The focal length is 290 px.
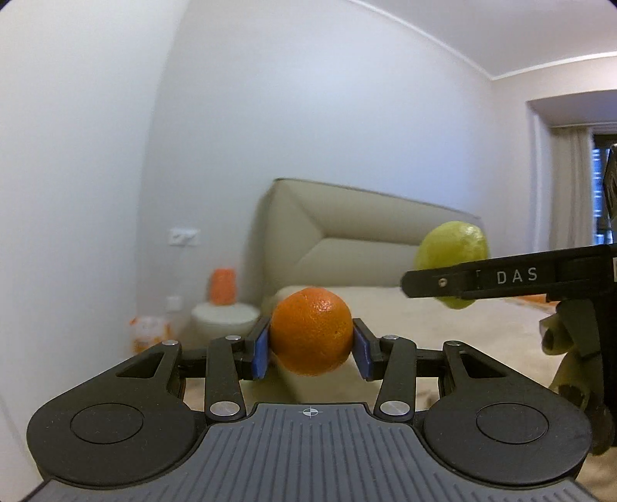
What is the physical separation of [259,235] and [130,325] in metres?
0.89

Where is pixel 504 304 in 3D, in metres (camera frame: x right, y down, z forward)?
(1.135, 0.284, 1.373)

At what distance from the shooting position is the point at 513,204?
2183 millimetres

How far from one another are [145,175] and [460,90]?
2508mm

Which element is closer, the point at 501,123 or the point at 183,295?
the point at 183,295

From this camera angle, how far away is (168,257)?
1481 millimetres

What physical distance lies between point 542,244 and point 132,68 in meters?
3.37

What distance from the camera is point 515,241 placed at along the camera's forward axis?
2193 millimetres

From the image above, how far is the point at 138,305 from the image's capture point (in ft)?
4.76

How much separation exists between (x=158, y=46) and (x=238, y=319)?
4.804 feet

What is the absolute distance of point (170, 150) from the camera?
54.46 inches

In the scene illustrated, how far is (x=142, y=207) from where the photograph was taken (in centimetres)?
138.4

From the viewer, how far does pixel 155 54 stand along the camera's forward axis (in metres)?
1.01

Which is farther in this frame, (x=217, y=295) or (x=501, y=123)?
(x=501, y=123)

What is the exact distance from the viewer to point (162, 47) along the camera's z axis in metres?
1.08

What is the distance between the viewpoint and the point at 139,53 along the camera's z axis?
79.7cm

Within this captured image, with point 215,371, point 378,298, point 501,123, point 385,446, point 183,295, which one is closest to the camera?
point 385,446

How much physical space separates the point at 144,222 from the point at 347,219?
1.14m

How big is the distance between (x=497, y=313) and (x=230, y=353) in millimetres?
1502

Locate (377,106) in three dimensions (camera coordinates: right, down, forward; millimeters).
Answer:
(462, -1003, 1725)

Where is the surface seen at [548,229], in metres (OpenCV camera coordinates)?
(2.462, -0.264, 2.187)

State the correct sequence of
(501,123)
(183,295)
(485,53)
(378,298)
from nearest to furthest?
(378,298) → (183,295) → (485,53) → (501,123)

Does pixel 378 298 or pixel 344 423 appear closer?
pixel 344 423
